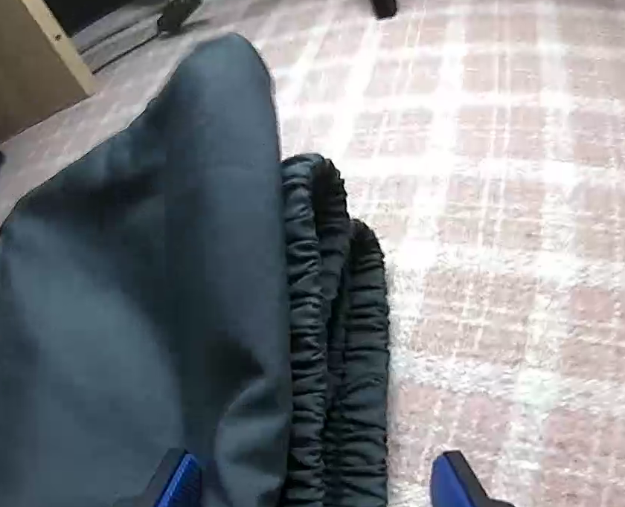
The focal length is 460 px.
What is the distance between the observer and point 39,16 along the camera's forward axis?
1.186ft

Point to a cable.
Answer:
[181,8]

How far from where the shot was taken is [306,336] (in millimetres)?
109

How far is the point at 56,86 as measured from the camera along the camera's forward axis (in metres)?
0.411

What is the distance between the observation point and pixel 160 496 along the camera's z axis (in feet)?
0.278
